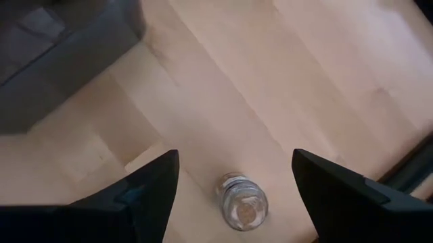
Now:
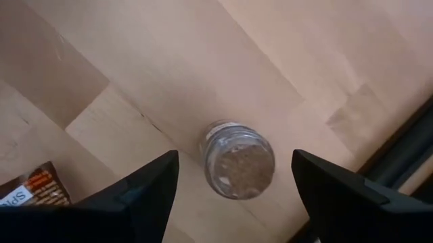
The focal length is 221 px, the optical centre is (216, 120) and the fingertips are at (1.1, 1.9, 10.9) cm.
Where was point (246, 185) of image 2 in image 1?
[248, 220]
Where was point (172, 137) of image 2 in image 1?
[198, 181]
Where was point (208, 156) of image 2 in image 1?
[224, 200]
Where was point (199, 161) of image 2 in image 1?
[217, 202]
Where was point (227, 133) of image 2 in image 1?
[238, 184]
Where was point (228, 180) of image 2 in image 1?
[237, 216]
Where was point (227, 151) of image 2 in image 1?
[237, 197]
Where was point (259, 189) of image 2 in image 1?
[257, 223]
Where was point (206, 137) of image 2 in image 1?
[223, 184]
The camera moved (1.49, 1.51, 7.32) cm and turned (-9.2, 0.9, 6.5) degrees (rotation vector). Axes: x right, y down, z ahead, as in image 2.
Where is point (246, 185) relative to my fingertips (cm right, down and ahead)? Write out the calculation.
In image 1: (248, 220)
Lens distortion: small
With the camera's turn undone = (248, 220) rotated by (9.2, -0.9, -6.5) degrees = (251, 176)
Shift in y = 176 - 185 = -9 px, too small to triangulate
Estimated depth ≈ 11.7 cm
Right of the camera = (x - centre x) · depth / focal length = (246 - 216) · 11.7 / 221 = 1.6 cm
Down from the camera = (y - centre y) · depth / focal length = (185 - 120) · 11.7 / 221 = 3.4 cm
Offset = (right, down, depth) - fingertips = (1.6, 3.4, 11.7) - (1.1, 1.9, 10.9) = (0.5, 1.5, 0.8) cm
Between the fingers? maybe
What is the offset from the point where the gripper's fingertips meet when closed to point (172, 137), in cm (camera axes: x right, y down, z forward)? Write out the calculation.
In image 1: (198, 181)
Lens distortion: small
With the camera's turn undone = (198, 181) rotated by (9.2, -0.9, -6.5) degrees = (200, 146)
Shift in x = 200 - 172 = 28 px
Pixels from centre = 200 - 216 = -16 px
Depth = (focal length · move right - pixels from centre · move ahead) / shift = (221 · 1.49 - (-16) · 7.32) / 28 = (329.29 - (-117.12)) / 28 = 446.41 / 28 = 15.9 cm
Right of the camera = (x - centre x) · depth / focal length = (172 - 216) · 15.9 / 221 = -3.2 cm
Down from the camera = (y - centre y) · depth / focal length = (137 - 120) · 15.9 / 221 = 1.2 cm
Offset = (right, down, depth) - fingertips = (-3.2, 1.2, 15.9) - (1.1, 1.9, 10.9) = (-4.3, -0.7, 5.0) cm
Between the fingers? no
